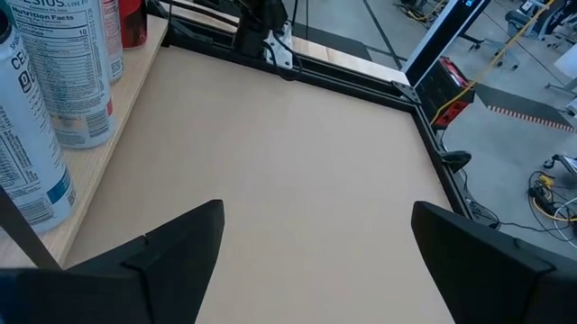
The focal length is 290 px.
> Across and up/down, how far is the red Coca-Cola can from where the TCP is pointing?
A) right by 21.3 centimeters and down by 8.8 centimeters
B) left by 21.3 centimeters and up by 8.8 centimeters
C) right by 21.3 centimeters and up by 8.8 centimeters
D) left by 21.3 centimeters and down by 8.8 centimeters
B)
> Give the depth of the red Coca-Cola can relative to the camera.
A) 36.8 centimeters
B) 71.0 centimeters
A)
